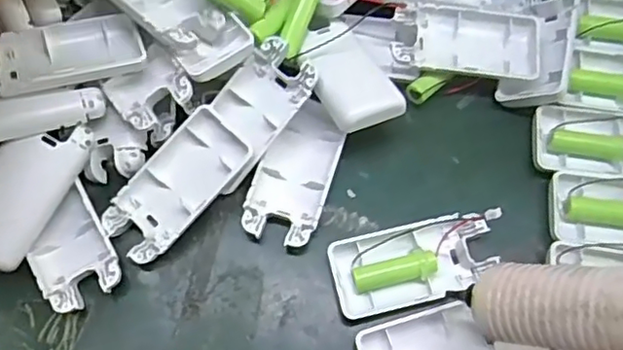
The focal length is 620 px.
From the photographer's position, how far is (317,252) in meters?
0.379

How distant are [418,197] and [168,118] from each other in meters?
0.164

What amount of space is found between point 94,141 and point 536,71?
280 millimetres

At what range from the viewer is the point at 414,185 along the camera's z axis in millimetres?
393

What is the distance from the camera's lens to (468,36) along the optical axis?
410 mm

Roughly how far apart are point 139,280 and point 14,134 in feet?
0.356

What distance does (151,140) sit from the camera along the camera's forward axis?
1.265 feet

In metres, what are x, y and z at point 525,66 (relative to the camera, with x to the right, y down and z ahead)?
(0.139, -0.071, 0.406)

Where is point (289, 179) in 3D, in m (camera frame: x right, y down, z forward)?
(-0.014, 0.003, 0.397)

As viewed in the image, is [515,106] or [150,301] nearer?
[150,301]

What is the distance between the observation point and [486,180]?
0.400 meters

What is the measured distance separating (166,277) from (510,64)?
256 mm

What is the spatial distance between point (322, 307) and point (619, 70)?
0.262 metres

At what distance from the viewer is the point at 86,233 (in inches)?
14.77

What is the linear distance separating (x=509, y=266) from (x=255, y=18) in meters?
0.209

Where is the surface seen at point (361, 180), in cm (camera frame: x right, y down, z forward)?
(3.2, 0.3, 39.4)

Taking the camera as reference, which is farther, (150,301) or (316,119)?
(316,119)

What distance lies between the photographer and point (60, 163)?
14.30 inches

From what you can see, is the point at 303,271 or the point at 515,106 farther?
the point at 515,106

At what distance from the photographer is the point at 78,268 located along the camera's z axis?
0.366m

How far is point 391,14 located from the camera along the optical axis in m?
0.404
